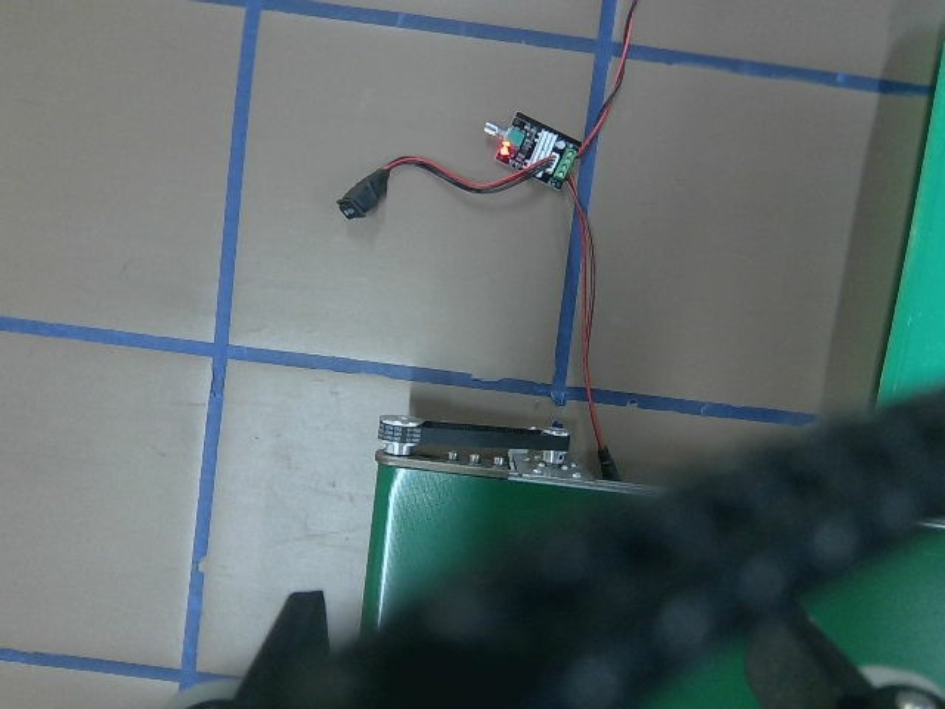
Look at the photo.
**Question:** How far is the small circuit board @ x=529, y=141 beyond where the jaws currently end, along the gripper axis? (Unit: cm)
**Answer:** 32.3

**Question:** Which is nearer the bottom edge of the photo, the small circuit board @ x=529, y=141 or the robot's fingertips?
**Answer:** the robot's fingertips

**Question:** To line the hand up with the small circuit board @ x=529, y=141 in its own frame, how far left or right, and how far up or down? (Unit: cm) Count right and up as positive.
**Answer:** [2.1, 16.8]

